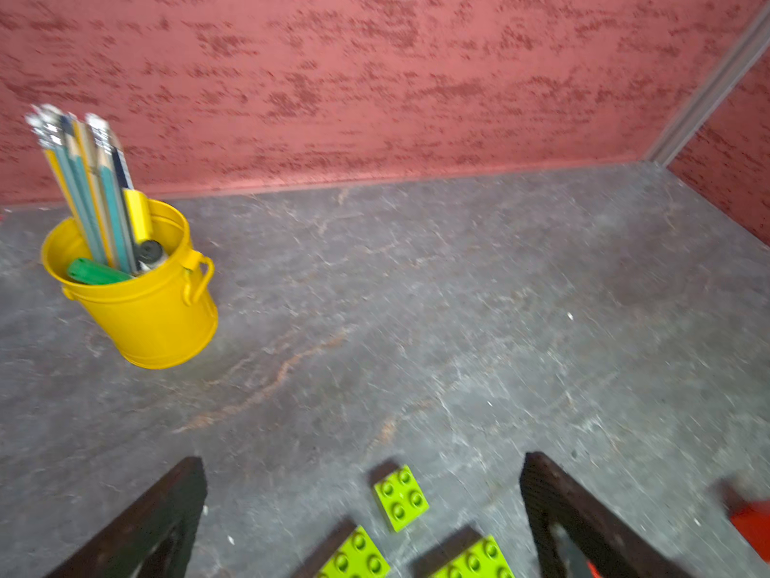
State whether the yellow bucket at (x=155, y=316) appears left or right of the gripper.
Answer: Pretty sure it's left.
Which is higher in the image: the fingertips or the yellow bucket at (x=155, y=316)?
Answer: In the image, the yellow bucket at (x=155, y=316) appears higher than the fingertips.
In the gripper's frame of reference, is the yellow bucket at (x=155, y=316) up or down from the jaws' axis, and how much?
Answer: Move 4.9 cm down.
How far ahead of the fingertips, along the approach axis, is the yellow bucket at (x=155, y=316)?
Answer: Looks like 15.9 cm.
